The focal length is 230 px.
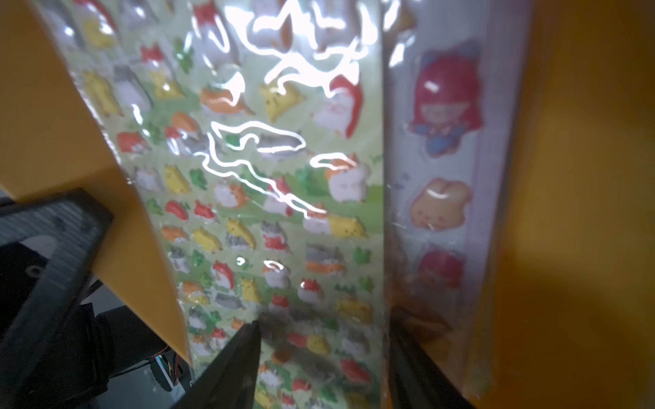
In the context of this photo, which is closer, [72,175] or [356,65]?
[356,65]

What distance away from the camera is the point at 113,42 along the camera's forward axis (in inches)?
2.54

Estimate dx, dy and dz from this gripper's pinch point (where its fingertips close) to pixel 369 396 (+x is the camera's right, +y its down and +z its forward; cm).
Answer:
(1.9, 2.5, 0.1)

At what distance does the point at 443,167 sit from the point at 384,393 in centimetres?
8.8

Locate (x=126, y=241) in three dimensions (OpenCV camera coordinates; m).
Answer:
(-0.079, 0.014, 0.092)

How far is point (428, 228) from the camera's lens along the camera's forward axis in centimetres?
7.0

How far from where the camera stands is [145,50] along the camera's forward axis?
6.3 centimetres

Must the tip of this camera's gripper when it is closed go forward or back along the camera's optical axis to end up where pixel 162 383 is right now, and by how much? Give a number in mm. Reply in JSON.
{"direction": "forward", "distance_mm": 222}

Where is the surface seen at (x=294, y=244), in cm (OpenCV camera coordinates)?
(-1.0, 1.3, 8.0)

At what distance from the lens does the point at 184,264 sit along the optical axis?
10.0 centimetres

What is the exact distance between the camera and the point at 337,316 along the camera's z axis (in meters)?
0.088

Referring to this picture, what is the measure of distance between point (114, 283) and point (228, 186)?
0.065 m

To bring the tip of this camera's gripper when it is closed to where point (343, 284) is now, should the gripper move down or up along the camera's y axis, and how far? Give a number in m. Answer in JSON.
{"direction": "up", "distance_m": 0.024}

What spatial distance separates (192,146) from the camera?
7.3cm

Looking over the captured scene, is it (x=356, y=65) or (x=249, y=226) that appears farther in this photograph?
(x=249, y=226)

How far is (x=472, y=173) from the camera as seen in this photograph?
6.1cm

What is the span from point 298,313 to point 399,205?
57 millimetres

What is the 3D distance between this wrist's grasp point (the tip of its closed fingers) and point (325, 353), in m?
0.008

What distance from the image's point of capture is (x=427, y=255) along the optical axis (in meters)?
0.073

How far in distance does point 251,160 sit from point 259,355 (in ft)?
0.258

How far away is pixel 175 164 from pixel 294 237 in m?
0.046

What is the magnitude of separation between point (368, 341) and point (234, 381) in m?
0.049

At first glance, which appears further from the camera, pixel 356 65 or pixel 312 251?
pixel 312 251

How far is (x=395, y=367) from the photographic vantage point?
8.2 cm

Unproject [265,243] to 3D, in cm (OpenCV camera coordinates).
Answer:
(-2.1, 1.3, 8.3)
